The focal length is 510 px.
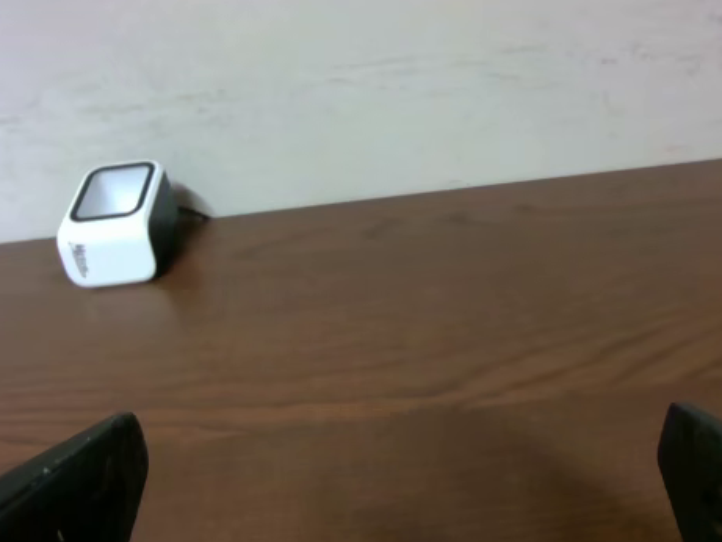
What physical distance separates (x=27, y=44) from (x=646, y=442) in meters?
0.632

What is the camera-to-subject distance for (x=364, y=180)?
1.937ft

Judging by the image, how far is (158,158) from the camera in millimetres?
577

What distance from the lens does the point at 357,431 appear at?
0.306 m

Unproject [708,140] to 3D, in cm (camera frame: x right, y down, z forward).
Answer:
(41.0, -15.4, 56.7)

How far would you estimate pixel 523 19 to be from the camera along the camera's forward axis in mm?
504

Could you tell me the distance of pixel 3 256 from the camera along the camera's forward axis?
0.599m

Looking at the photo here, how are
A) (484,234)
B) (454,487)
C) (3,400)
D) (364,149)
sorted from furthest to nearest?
(364,149) → (484,234) → (3,400) → (454,487)

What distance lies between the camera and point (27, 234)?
24.52 inches

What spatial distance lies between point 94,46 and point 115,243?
0.677 feet

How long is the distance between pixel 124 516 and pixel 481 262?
0.394m

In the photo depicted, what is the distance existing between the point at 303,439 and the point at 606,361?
0.202 meters

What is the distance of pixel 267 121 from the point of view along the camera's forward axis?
556mm

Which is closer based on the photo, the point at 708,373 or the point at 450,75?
the point at 708,373

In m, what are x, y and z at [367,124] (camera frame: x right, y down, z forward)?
(0.008, -0.161, 0.557)

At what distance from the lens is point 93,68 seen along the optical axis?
0.529 meters

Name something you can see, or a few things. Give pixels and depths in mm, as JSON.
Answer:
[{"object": "pale wall", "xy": [445, 68], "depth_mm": 528}]

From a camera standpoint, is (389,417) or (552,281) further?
(552,281)
